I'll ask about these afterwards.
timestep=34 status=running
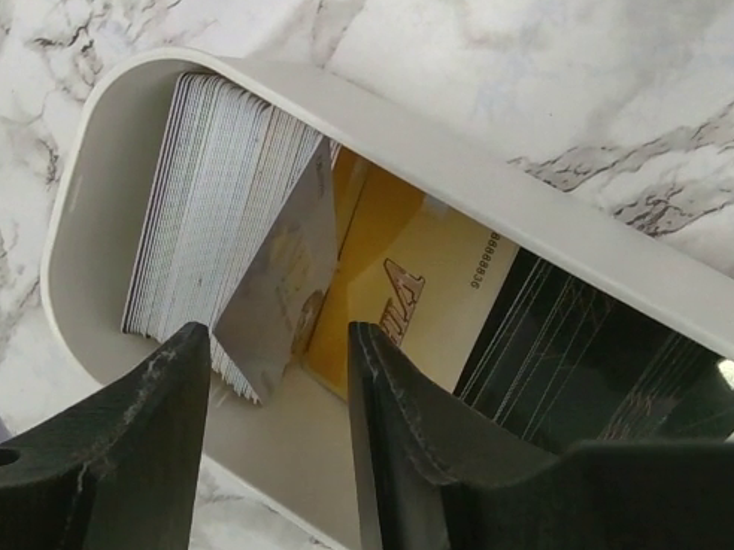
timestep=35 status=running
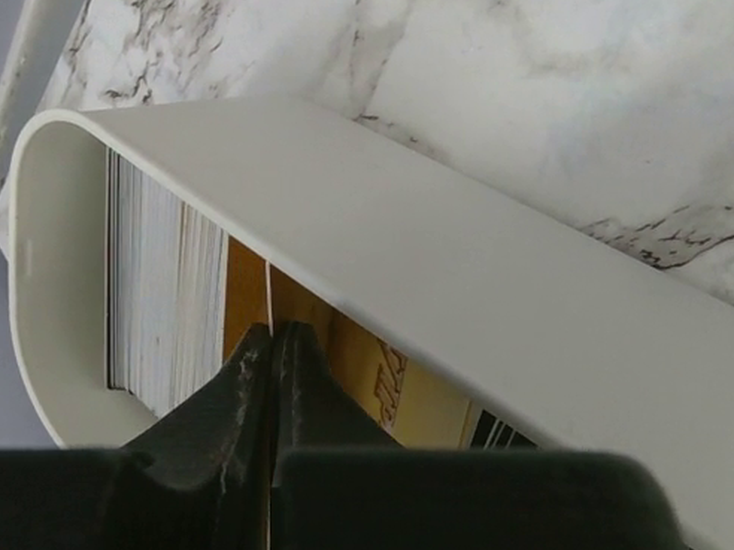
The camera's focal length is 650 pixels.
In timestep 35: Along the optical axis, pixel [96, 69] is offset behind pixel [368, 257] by 136 millimeters.
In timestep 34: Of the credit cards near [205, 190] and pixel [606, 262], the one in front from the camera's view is pixel [606, 262].
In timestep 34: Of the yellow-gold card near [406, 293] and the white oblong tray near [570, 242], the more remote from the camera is the yellow-gold card.
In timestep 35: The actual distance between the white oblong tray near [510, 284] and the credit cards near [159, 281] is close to 94 millimeters.
